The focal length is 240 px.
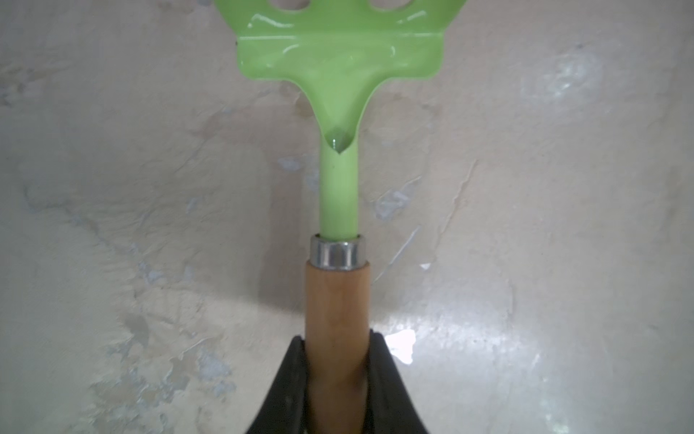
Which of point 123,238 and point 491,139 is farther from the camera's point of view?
point 123,238

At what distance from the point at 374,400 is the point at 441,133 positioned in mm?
104

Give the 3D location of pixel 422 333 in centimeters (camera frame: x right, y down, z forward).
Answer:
(4.4, 5.9, 12.4)

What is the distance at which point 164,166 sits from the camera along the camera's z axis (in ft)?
0.438

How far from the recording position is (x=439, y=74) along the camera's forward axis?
0.113 metres

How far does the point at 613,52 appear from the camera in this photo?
0.104m

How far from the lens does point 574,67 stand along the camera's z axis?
106 mm

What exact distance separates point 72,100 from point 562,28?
0.823 ft

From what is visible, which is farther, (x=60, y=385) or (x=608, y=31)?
(x=60, y=385)

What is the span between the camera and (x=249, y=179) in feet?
0.420

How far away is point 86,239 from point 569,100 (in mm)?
261

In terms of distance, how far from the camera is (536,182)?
11.2 cm

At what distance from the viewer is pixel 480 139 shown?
0.372ft

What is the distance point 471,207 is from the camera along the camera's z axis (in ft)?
0.381

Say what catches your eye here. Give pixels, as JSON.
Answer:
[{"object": "rake", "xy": [338, 196]}]

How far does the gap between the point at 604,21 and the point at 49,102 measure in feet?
0.926

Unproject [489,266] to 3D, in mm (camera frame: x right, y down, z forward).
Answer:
(74, 25, 117)
